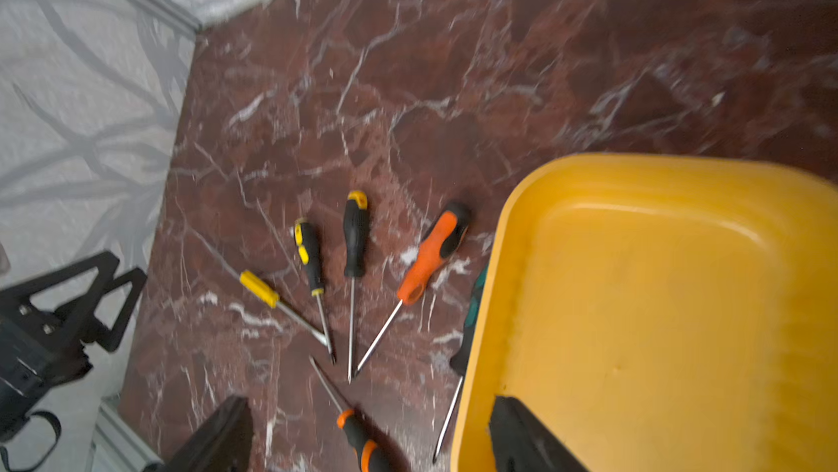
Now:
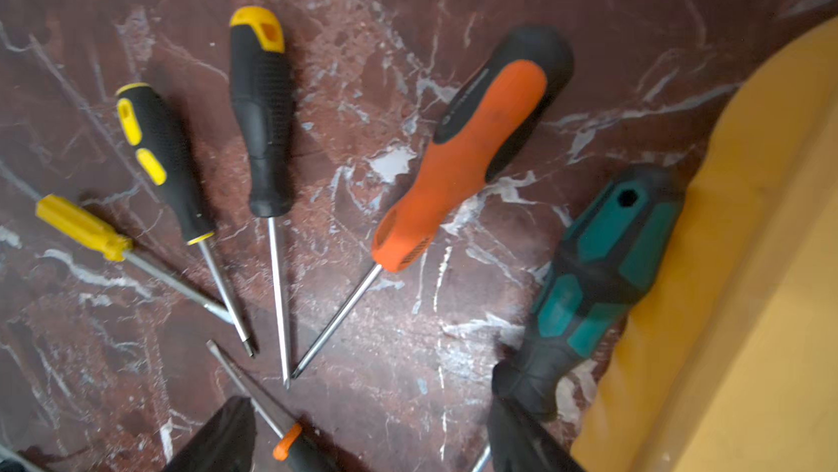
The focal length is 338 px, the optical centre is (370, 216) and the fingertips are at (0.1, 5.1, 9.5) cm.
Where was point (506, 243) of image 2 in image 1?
[460, 292]
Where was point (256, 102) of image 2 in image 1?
[353, 228]
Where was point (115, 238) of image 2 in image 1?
[274, 295]
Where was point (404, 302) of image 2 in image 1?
[414, 326]
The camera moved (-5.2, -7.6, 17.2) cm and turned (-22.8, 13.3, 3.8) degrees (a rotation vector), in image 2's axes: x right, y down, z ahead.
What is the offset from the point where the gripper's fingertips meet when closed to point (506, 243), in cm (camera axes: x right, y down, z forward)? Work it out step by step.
Same point in image 1: (460, 292)
Lens distortion: small
Corrected for the turn = (460, 292) rotated by (22.8, -13.3, -3.8) degrees = (378, 152)
Shift in x = 378 - 506 = -128 px
Pixels from centre = 378 - 370 = 8 px
Depth = (focal length · move right - pixels from centre · move ahead) / shift = (338 · (-5.2) - 8 · 17.2) / (-128) = (-1757.6 - 137.6) / (-128) = -1895.2 / (-128) = 14.8 cm
Right of the camera = (x - centre x) · depth / focal length = (506 - 370) · 14.8 / 338 = 6.0 cm
Down from the camera = (y - centre y) · depth / focal length = (243 - 216) · 14.8 / 338 = 1.2 cm
From the fingertips = (right, down, depth) - fingertips = (6.0, 1.2, 14.8) - (0.1, 5.1, 9.5) = (5.9, -3.9, 5.3) cm
Between the fingers? no
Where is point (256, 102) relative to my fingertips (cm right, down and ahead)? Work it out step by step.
Same point in image 1: (353, 228)
Lens distortion: small, but non-square pixels can throw off triangulation
Depth ≈ 14.8 cm
Right of the camera ≈ -5.0 cm
Down from the camera ≈ -4.6 cm
From the fingertips = (right, down, depth) - fingertips = (-5.0, -4.6, 14.8) - (0.1, 5.1, 9.5) = (-5.1, -9.7, 5.3) cm
Between the fingers? no
